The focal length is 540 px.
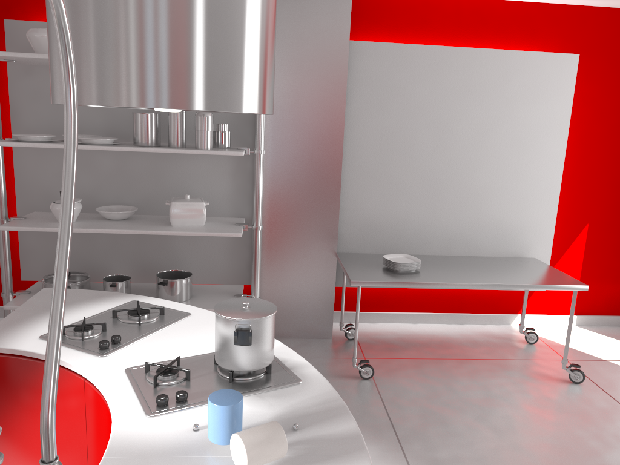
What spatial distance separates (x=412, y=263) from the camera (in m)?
3.59

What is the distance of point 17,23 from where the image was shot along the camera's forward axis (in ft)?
11.7

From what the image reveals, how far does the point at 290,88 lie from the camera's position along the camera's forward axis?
372 cm

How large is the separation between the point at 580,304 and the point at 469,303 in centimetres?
100

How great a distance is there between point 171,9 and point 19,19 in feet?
10.6

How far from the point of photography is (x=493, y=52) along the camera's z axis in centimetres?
385

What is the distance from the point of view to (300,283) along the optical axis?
158 inches

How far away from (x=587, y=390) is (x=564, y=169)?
180 cm

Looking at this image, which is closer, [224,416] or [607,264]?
[224,416]

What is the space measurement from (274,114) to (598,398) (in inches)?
111

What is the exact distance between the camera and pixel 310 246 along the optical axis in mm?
3966

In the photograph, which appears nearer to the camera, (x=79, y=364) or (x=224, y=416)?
(x=224, y=416)

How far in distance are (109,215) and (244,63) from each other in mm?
2429

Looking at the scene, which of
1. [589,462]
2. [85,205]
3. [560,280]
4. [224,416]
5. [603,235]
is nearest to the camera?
[224,416]

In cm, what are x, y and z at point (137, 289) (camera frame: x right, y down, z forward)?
(-122, 40, 380)

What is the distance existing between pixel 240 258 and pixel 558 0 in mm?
3054

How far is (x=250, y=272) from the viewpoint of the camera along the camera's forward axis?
159 inches

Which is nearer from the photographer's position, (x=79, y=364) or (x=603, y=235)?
(x=79, y=364)

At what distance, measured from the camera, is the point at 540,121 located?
3980mm

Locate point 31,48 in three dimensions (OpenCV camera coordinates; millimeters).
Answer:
(-1871, -1233, 3602)

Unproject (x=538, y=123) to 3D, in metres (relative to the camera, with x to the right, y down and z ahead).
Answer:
(1.69, -0.81, 3.98)

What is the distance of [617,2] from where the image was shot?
13.1 ft

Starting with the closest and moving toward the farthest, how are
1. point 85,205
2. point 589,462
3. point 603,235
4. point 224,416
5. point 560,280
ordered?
point 224,416
point 589,462
point 560,280
point 85,205
point 603,235
